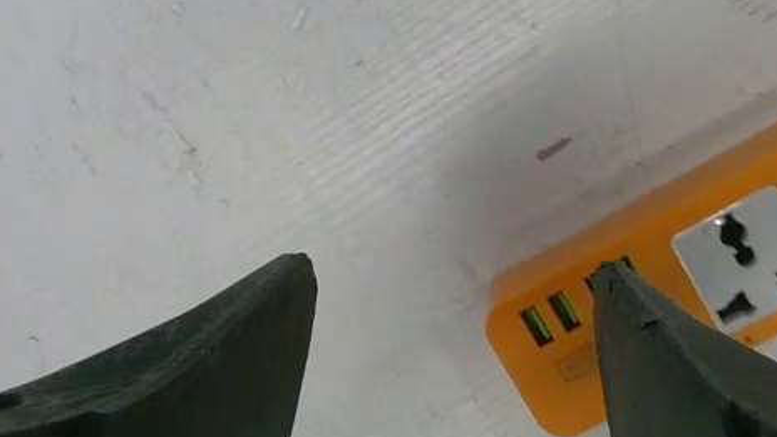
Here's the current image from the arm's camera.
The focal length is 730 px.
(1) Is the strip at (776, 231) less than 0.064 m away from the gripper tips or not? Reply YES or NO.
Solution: NO
